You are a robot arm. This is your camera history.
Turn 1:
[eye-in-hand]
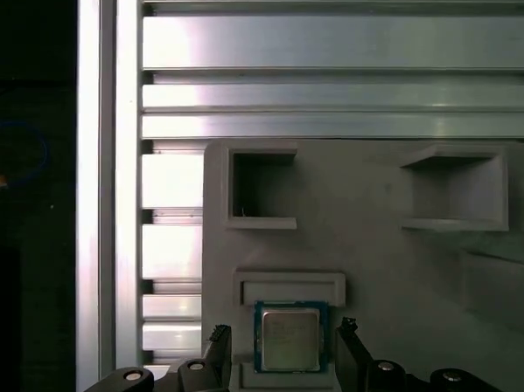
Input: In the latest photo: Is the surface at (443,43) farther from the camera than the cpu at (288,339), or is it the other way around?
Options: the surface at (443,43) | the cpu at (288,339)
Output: the surface at (443,43)
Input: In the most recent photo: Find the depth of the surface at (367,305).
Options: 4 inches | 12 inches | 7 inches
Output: 7 inches
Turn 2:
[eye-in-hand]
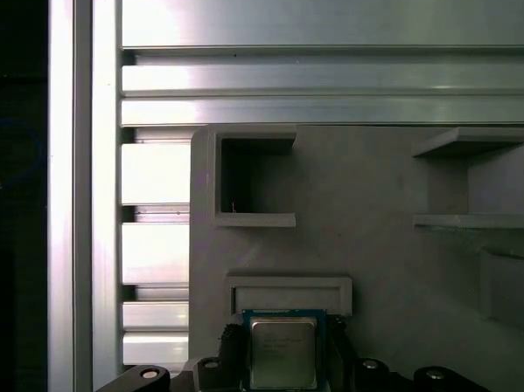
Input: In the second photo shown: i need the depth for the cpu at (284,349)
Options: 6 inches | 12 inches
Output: 6 inches
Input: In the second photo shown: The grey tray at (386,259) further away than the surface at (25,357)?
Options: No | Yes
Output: No
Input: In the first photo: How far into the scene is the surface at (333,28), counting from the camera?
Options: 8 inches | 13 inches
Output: 8 inches
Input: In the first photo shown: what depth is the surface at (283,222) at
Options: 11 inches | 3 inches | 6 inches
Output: 6 inches
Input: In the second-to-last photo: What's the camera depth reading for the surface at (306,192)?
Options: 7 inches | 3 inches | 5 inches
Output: 7 inches
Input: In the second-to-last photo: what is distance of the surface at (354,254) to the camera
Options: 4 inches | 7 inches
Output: 7 inches
